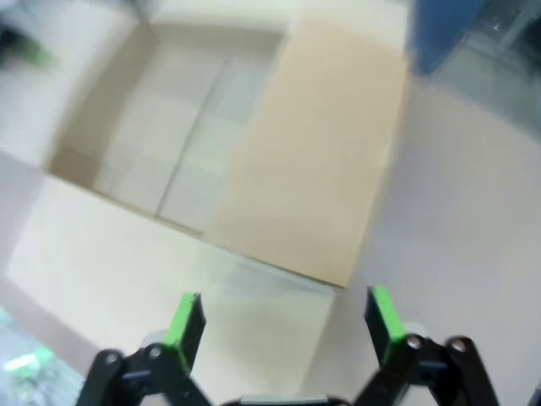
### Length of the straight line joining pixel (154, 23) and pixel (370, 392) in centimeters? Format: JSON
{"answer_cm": 46.2}

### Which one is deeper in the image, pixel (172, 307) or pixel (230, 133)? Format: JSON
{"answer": "pixel (230, 133)"}

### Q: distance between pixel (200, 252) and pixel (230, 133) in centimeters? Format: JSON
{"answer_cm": 18.3}

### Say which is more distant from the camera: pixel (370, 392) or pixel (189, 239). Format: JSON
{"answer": "pixel (189, 239)"}

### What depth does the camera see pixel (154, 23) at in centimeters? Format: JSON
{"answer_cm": 35.3}

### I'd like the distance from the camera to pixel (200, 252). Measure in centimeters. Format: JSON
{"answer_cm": 26.1}

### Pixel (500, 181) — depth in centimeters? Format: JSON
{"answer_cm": 33.7}

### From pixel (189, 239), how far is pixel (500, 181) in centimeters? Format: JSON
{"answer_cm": 40.0}

